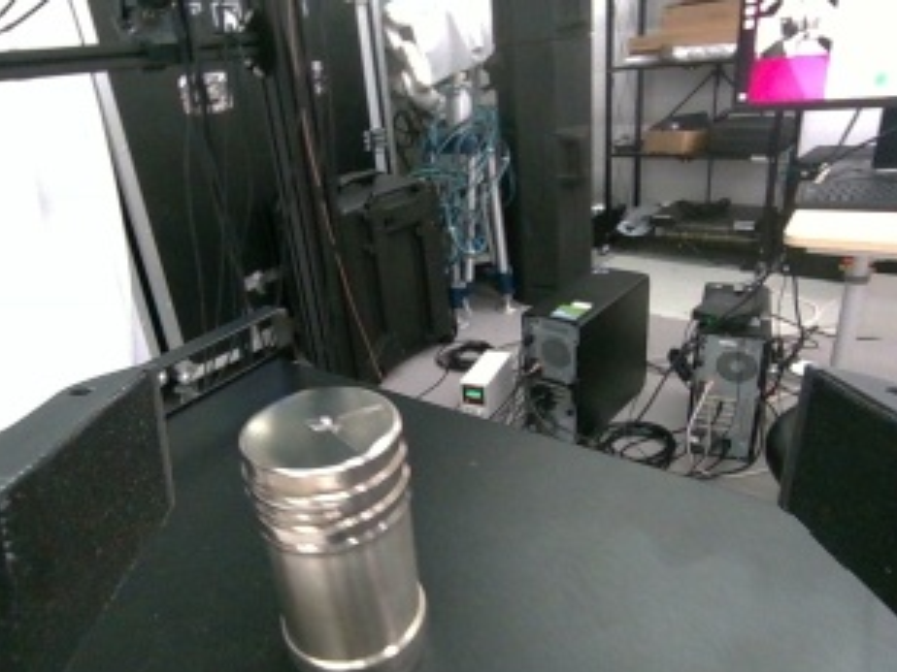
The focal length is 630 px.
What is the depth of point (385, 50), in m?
2.471
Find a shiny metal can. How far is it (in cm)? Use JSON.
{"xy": [324, 449], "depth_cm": 14.8}
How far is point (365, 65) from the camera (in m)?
2.349
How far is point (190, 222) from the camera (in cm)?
187.4
